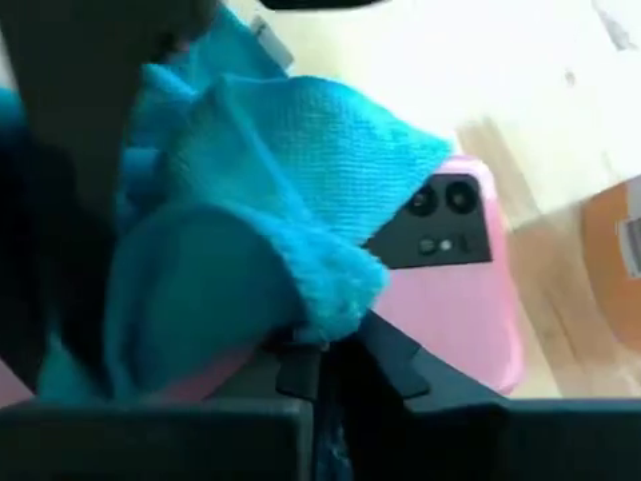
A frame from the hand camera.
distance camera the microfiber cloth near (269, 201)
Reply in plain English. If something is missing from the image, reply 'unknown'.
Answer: From the lens, the microfiber cloth near (269, 201) is about 9.3 cm away.
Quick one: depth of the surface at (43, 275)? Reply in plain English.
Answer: The z-distance from the camera to the surface at (43, 275) is 8.2 cm.
